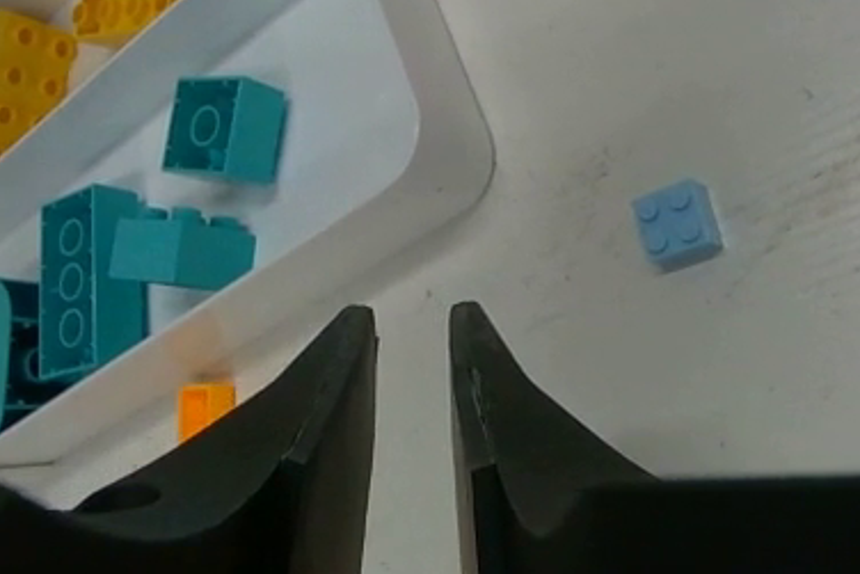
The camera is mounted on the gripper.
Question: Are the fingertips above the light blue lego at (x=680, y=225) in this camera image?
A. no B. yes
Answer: A.

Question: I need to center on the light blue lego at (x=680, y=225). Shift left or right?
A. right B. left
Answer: A.

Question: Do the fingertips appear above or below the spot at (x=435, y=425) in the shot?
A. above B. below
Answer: A.

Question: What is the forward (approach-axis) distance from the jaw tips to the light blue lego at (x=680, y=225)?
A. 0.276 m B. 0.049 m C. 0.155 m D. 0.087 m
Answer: B.

